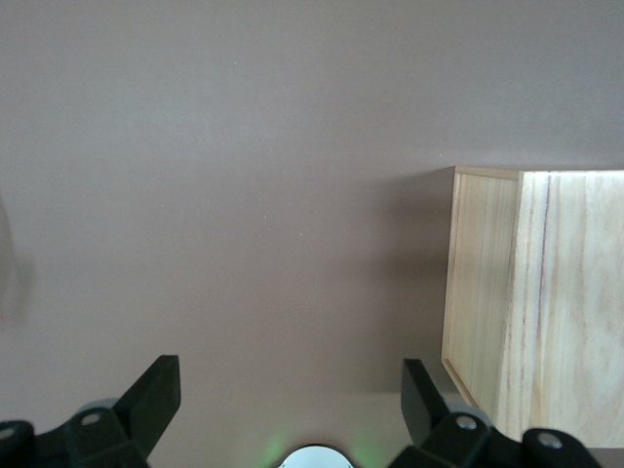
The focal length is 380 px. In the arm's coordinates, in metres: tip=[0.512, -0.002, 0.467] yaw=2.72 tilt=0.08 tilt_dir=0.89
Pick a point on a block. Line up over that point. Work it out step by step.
Block: pixel (533, 340)
Spot straight below the gripper: (315, 227)
Offset right in the image ≈ 0.260 m
Offset up in the image ≈ -0.108 m
Image right, in the arm's axes = (cos(yaw), sin(yaw)) = (cos(2.72), sin(2.72)) = (-0.912, 0.409)
Image up, in the arm's axes = (-sin(yaw), cos(yaw)) = (-0.409, -0.912)
Move = offset right × image right + offset up × image up = 0.260 × (-0.912, 0.409) + (-0.108) × (-0.409, -0.912) = (-0.193, 0.205) m
Goal = tip + move = (0.512, -0.002) + (-0.193, 0.205) = (0.319, 0.203) m
Length of the move = √((-0.193)² + 0.205²) = 0.282 m
Lined up before the move (within 0.02 m)? 0.282 ≥ 0.02, so no
